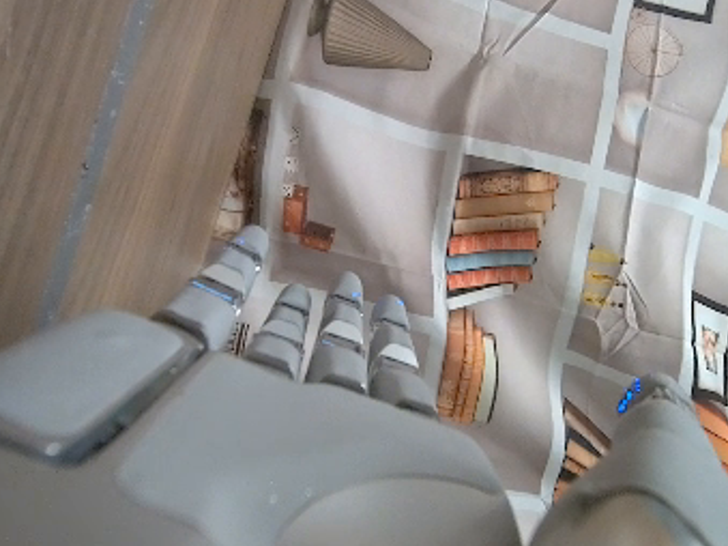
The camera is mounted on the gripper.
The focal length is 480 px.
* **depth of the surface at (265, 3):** 43.3 centimetres
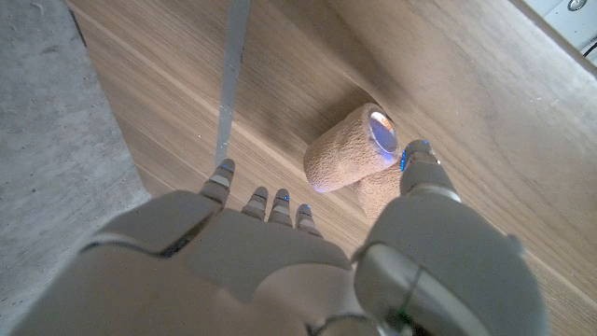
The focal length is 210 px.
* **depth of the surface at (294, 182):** 29.0 centimetres
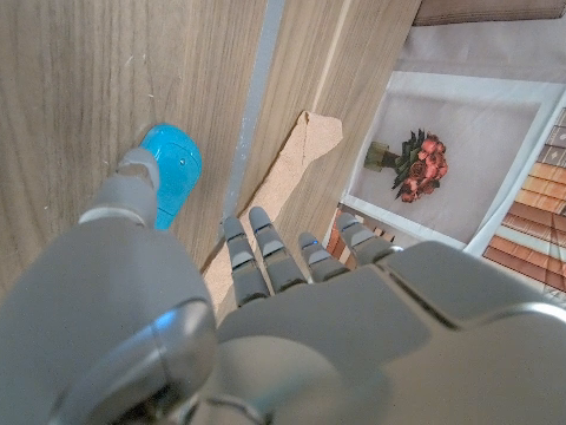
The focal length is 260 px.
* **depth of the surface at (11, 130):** 12.6 centimetres
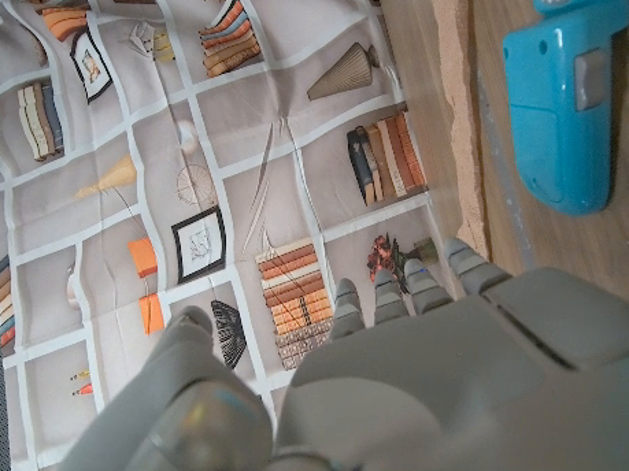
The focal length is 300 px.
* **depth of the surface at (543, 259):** 19.5 centimetres
